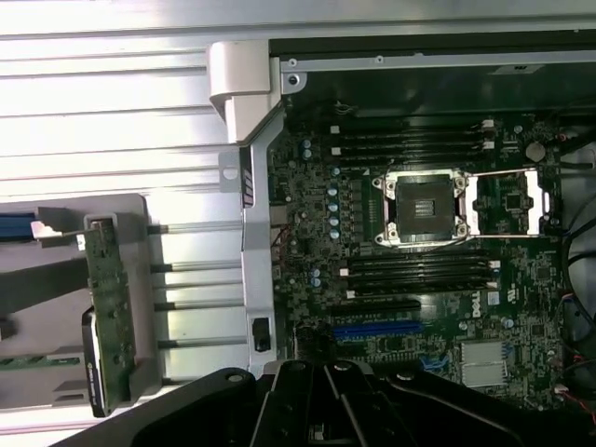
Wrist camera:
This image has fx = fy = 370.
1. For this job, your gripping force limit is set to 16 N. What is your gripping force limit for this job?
My gripping force limit is 16 N.
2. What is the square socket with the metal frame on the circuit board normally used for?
Holding a processor
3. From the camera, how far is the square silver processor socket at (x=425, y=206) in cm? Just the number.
36
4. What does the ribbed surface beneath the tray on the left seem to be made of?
Shiny metal
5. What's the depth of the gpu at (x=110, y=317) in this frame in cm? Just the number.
31
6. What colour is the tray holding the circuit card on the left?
The tray is grey.
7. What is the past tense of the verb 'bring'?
The past tense of 'bring' is 'brought'.
